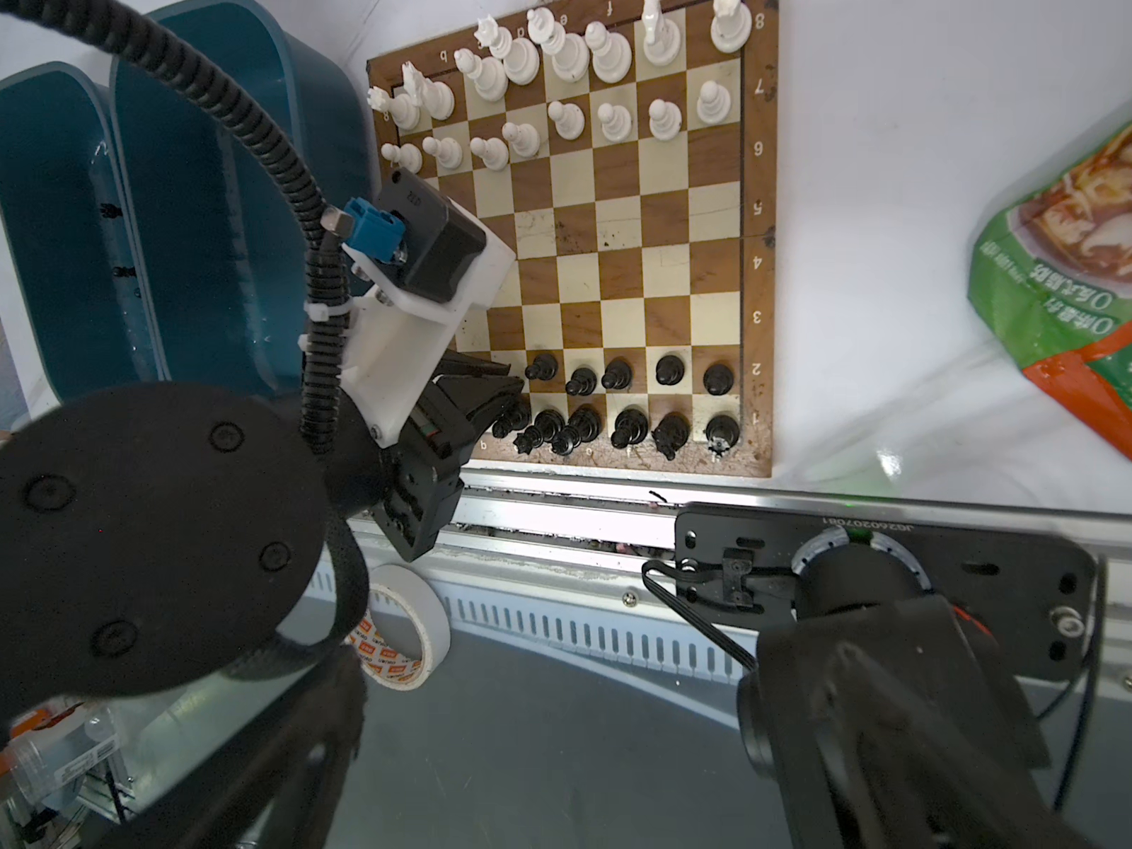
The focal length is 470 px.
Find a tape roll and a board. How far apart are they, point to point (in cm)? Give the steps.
Tape roll: pixel (393, 585), depth ~ 37.4 cm
Board: pixel (639, 231), depth ~ 25.6 cm
Difference across the image ~ 28.6 cm
Depth difference = 37.4 - 25.6 = 11.8 cm
Total distance = sqrt(difference across the image**2 + depth difference**2) = sqrt(28.6**2 + 11.8**2) = 30.9 cm
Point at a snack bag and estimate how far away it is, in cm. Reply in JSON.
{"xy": [1129, 275], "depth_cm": 19.2}
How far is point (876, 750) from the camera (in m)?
0.079
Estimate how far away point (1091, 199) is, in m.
0.192
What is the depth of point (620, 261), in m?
0.263
